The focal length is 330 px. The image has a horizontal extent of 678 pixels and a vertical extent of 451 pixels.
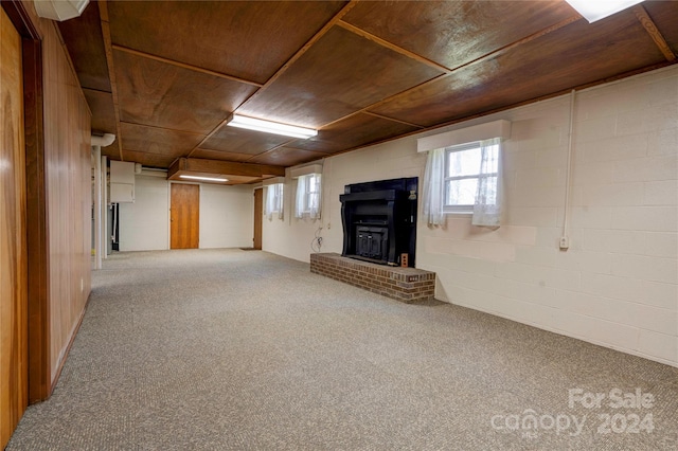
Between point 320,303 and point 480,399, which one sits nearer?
point 480,399

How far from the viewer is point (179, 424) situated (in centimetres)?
164

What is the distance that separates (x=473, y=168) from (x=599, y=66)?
1542mm

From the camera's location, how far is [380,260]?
5000 mm

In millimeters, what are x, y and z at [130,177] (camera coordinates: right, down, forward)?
(-4914, -1138, 7793)

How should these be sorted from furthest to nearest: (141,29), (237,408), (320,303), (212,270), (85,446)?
(212,270) > (320,303) > (141,29) > (237,408) > (85,446)

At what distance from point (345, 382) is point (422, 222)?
9.36ft

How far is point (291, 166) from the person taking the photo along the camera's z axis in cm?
779

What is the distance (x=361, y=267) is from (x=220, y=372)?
286cm

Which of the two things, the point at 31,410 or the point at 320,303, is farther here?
the point at 320,303

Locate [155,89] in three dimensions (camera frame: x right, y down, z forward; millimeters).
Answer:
(-1732, -1283, 3111)

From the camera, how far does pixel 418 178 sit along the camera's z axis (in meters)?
4.56

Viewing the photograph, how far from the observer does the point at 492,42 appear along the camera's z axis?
224cm

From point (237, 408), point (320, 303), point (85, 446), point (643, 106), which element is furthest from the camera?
point (320, 303)

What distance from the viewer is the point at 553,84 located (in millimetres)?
2898

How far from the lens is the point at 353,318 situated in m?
3.42

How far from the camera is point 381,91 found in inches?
122

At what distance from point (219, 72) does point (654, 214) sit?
11.9 feet

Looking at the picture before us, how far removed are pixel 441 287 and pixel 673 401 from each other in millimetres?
2395

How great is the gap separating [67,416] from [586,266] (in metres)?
3.83

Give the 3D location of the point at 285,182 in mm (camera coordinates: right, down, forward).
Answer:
(-1310, -1051, 8086)

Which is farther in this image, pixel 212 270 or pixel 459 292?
pixel 212 270

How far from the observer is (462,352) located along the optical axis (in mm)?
2621
